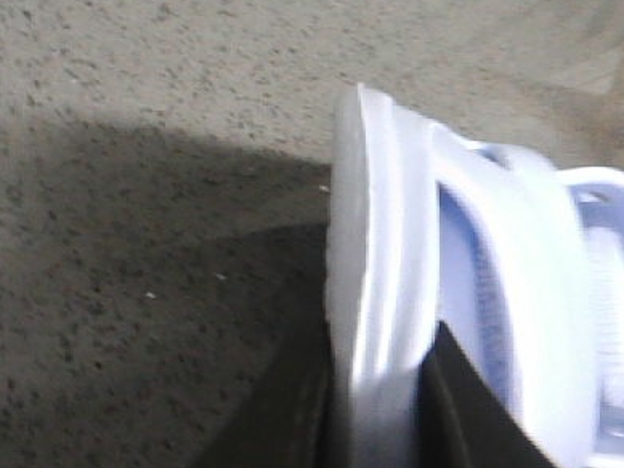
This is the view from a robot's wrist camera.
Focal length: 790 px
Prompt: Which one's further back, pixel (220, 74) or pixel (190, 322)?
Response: pixel (220, 74)

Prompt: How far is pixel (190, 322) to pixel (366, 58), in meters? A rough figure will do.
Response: 0.17 meters

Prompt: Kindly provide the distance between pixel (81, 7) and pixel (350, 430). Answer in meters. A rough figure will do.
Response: 0.19 meters

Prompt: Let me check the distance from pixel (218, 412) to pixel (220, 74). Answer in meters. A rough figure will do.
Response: 0.12 meters

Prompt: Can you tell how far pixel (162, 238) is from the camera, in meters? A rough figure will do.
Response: 0.24 meters

